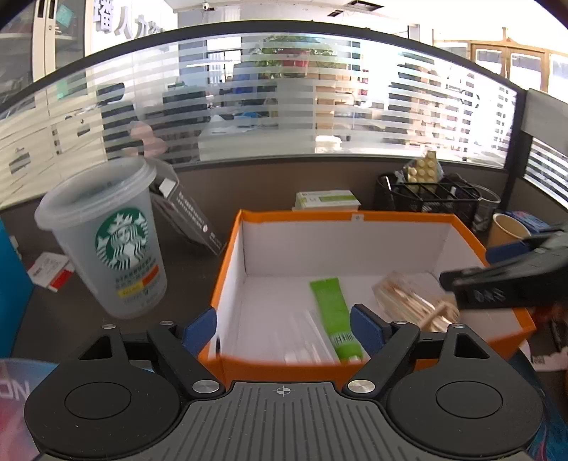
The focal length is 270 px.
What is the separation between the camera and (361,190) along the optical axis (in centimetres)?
44.7

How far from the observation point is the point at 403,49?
31.4cm

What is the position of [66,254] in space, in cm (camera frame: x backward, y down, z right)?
(-22.8, 1.0, -25.0)

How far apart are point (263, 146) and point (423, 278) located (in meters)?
0.318

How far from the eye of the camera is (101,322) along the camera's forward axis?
291mm

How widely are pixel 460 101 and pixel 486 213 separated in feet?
0.760

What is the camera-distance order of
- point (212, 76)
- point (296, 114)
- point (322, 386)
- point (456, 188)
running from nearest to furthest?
point (322, 386)
point (212, 76)
point (296, 114)
point (456, 188)

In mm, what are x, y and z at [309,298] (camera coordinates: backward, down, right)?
(-333, 68, 32)

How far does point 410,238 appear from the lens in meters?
0.326

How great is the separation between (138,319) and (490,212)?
2.137ft

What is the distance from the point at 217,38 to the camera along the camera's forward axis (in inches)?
11.11

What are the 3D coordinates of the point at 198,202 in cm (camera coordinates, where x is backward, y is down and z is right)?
(-41.8, -7.1, -14.2)

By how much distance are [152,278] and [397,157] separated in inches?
17.19

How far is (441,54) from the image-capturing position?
31.7 cm

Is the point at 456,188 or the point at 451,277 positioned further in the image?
the point at 456,188

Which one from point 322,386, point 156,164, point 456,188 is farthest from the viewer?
point 456,188

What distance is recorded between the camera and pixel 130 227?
0.249 meters

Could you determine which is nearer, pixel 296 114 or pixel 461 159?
pixel 296 114

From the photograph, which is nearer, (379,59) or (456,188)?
(379,59)

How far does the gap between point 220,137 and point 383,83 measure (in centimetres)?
27.8

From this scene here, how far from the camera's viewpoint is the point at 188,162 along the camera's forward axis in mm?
388

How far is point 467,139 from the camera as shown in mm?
421

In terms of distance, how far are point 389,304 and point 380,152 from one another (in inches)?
10.77
